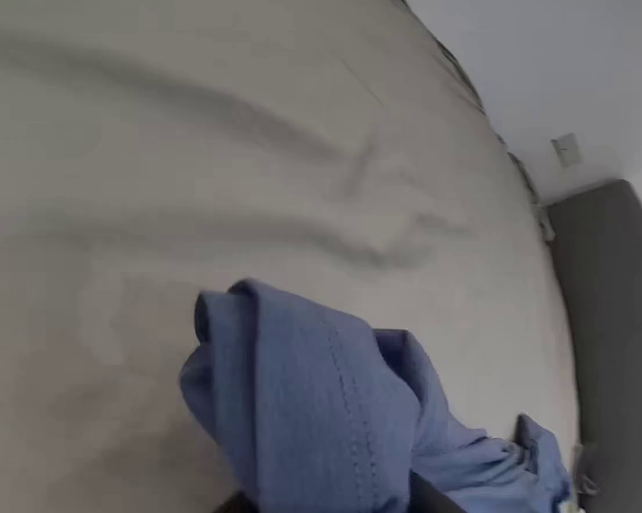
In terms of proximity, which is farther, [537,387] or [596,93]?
[596,93]

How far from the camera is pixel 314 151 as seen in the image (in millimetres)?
244

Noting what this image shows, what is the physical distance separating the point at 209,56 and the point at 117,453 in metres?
0.248

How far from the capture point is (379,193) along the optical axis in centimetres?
28.4

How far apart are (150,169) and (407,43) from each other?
2.236 ft

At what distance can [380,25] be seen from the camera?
0.536 metres

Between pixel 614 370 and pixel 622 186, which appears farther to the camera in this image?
pixel 622 186

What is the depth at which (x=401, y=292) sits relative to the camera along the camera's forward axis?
0.835 feet

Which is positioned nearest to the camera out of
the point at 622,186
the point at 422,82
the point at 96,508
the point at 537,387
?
the point at 96,508

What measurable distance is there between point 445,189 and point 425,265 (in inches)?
6.11

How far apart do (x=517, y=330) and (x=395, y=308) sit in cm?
33.1

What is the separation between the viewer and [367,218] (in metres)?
0.257

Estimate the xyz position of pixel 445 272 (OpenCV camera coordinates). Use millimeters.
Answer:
(125, 14, 319)

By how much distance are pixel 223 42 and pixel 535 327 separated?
2.145 feet

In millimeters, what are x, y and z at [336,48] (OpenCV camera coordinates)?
(14, -252, 353)

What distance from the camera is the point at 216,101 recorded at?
0.648 ft

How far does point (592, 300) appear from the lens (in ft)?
3.197

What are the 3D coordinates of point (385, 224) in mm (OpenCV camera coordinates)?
(53, -27, 273)

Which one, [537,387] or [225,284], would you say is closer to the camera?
[225,284]

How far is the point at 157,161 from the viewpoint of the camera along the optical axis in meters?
0.156

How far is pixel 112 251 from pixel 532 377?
573 mm

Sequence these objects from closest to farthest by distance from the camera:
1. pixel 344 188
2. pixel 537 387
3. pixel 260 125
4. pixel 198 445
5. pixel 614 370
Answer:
pixel 198 445 → pixel 260 125 → pixel 344 188 → pixel 537 387 → pixel 614 370

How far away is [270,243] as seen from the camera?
7.35 inches
